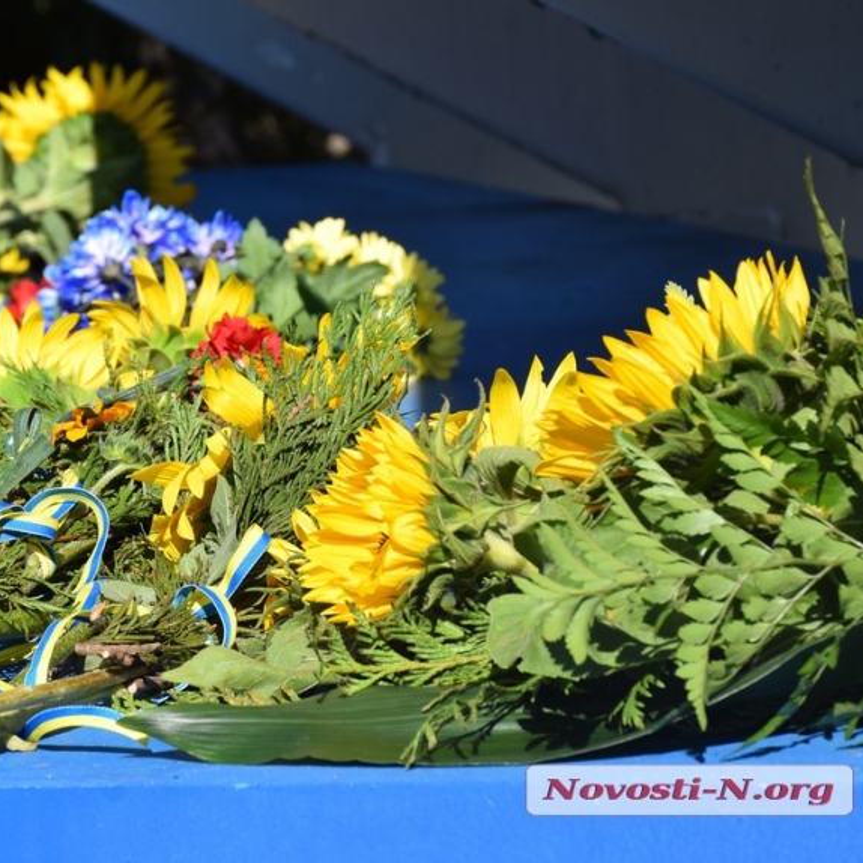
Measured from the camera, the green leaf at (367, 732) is 1175 mm away.
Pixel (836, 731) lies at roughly 1184 mm from the camera.
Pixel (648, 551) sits 1110 mm from the camera.
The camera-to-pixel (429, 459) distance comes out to 1166 mm.
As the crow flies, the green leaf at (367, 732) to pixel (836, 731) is 228 mm.
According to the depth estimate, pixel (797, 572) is 1094 mm from the camera.
